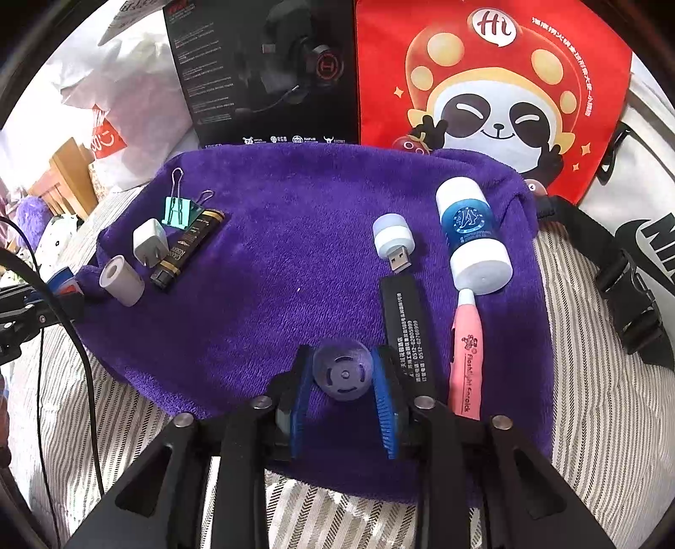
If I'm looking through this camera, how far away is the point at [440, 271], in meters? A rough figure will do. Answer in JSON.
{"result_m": 0.15}

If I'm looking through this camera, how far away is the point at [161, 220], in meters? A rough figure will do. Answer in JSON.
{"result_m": 0.20}

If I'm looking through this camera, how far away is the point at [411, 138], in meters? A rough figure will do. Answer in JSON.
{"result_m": 0.18}

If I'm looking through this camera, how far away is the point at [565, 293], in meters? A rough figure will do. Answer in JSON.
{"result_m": 0.14}

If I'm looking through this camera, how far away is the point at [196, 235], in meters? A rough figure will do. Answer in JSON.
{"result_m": 0.17}

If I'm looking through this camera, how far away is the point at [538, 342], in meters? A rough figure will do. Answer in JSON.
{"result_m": 0.10}

